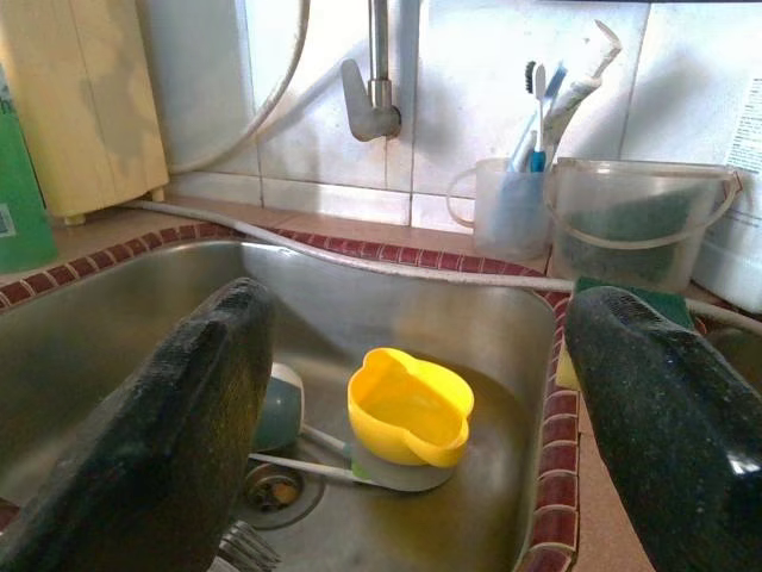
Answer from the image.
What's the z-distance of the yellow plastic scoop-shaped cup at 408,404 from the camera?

0.462 metres

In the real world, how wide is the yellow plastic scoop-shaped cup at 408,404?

0.108 metres

